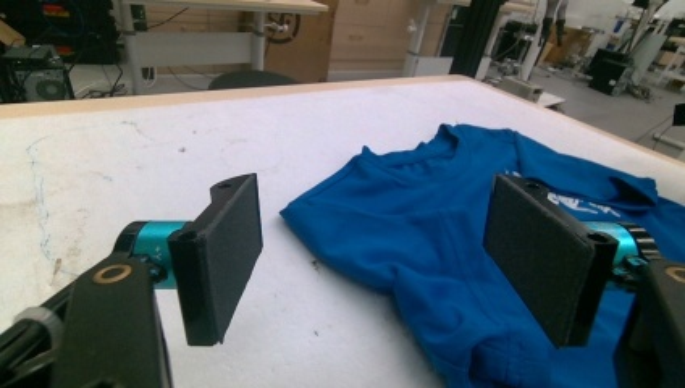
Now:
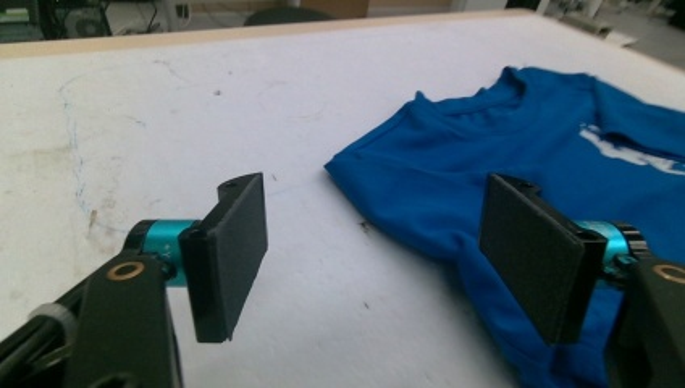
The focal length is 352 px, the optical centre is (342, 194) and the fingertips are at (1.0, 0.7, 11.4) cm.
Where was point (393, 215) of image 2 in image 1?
[340, 253]
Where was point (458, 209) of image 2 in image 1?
[396, 245]
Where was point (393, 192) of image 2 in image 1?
[340, 232]
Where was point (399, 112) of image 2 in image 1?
[348, 164]
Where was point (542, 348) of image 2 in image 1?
[463, 354]
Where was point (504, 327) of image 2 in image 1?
[433, 341]
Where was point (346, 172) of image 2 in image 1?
[299, 217]
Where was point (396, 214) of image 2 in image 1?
[343, 251]
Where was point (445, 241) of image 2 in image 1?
[383, 272]
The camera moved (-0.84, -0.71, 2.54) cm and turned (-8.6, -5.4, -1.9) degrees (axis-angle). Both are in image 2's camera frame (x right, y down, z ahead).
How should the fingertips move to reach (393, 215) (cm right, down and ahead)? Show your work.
Match in image 1: (340, 253)
Lens distortion: small
Corrected for the turn = (340, 253) rotated by (8.6, 5.4, 1.9) degrees = (372, 200)
Shift in x = 372 − 393 = -21 px
Pixels from centre = 372 − 342 = 30 px
Depth = (focal length × move right − pixels from centre × move ahead) / shift = (352 × (-0.84) − 30 × 2.54) / (-21) = (-295.68 − 76.2) / (-21) = -371.88 / (-21) = 17.7 cm
Right of the camera = (x − centre x) × depth / focal length = (393 − 342) × 17.7 / 352 = 2.6 cm
Down from the camera = (y − centre y) × depth / focal length = (215 − 194) × 17.7 / 352 = 1.1 cm
Offset = (right, down, depth) − fingertips = (2.6, 1.1, 17.7) − (1.0, 0.7, 11.4) = (1.6, 0.4, 6.3) cm
Between the fingers? no
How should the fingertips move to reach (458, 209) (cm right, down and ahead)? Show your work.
Match in image 1: (396, 245)
Lens distortion: small
Corrected for the turn = (396, 245) rotated by (8.6, 5.4, 1.9) degrees = (429, 195)
Shift in x = 429 − 458 = -29 px
Pixels from centre = 429 − 342 = 87 px
Depth = (focal length × move right − pixels from centre × move ahead) / shift = (352 × (-0.84) − 87 × 2.54) / (-29) = (-295.68 − 220.98) / (-29) = -516.66 / (-29) = 17.8 cm
Right of the camera = (x − centre x) × depth / focal length = (458 − 342) × 17.8 / 352 = 5.9 cm
Down from the camera = (y − centre y) × depth / focal length = (209 − 194) × 17.8 / 352 = 0.8 cm
Offset = (right, down, depth) − fingertips = (5.9, 0.8, 17.8) − (1.0, 0.7, 11.4) = (4.9, 0.1, 6.4) cm
Between the fingers? no
